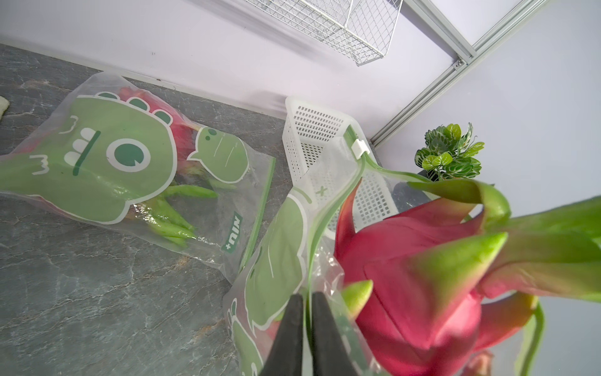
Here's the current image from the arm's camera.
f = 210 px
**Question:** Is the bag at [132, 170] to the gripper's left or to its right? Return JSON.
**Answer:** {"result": "left"}

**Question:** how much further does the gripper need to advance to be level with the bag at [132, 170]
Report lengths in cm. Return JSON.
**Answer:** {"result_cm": 19.1}

